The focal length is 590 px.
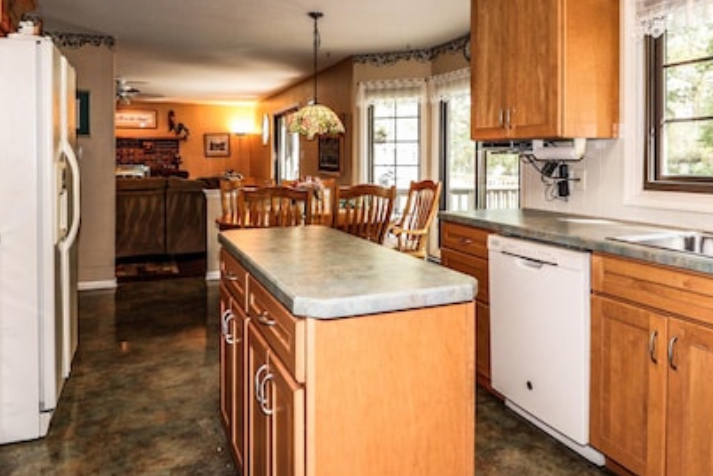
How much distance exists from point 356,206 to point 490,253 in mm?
1437

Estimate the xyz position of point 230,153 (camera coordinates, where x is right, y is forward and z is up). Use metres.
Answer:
(-2.64, 12.43, 1.80)

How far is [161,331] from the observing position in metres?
4.17

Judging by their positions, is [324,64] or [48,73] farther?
[324,64]

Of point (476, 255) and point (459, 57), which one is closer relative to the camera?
point (476, 255)

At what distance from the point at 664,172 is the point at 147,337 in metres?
3.28

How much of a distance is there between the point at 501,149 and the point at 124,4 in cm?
302

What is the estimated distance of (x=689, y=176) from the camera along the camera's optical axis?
272 cm

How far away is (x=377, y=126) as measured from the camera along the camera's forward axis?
6.51 meters

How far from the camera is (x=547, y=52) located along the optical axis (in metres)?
2.84

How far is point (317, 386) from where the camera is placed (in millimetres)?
1383

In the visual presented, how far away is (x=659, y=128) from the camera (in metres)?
2.82

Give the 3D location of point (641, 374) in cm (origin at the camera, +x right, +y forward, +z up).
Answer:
(101, 213, -48)

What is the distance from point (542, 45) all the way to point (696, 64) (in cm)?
70

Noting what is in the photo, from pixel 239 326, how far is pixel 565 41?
6.58 feet

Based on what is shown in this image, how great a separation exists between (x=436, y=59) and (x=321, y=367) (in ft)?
17.2

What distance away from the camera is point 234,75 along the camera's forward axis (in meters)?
7.97

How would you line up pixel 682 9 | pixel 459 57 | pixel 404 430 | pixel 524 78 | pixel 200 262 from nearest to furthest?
1. pixel 404 430
2. pixel 682 9
3. pixel 524 78
4. pixel 459 57
5. pixel 200 262

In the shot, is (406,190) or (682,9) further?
(406,190)

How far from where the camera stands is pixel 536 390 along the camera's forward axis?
2632mm

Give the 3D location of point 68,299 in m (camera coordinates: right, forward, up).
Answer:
(-1.49, 3.13, -0.31)

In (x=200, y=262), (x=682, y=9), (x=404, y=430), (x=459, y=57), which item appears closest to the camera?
(x=404, y=430)

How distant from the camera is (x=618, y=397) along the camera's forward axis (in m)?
2.24
